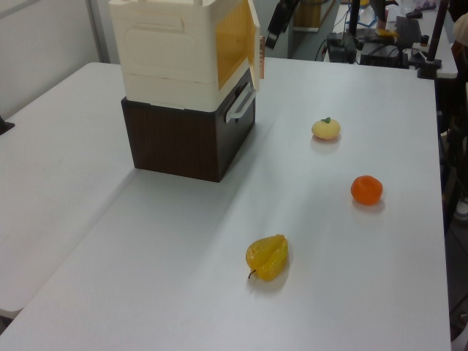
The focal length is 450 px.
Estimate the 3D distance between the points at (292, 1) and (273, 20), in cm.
5.5
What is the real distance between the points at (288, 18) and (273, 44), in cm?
6.2
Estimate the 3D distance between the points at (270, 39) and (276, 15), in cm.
6.2
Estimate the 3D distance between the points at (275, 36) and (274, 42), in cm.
1.7
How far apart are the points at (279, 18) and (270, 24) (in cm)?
2.2
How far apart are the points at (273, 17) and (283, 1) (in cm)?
4.1
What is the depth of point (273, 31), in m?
0.925
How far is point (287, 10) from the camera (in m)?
0.894
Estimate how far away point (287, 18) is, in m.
0.937
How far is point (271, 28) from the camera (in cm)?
92.5
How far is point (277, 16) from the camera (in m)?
0.906
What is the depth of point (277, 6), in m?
0.896
